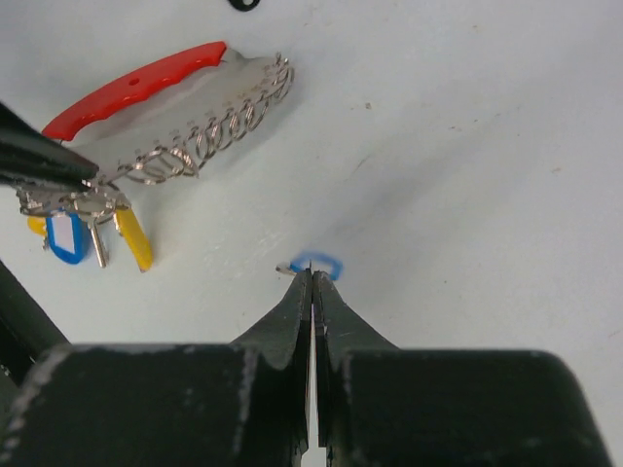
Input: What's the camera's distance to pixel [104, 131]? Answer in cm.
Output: Around 24.0 cm.
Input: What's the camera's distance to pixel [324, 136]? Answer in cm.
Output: Around 24.7 cm.
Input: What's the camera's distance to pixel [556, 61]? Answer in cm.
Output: Around 25.1 cm.
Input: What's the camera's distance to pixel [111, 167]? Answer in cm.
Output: Around 17.7 cm.
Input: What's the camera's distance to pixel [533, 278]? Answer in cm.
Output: Around 25.6 cm.
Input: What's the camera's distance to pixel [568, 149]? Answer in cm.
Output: Around 25.3 cm.
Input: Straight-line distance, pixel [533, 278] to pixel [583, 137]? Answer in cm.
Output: Around 10.1 cm.
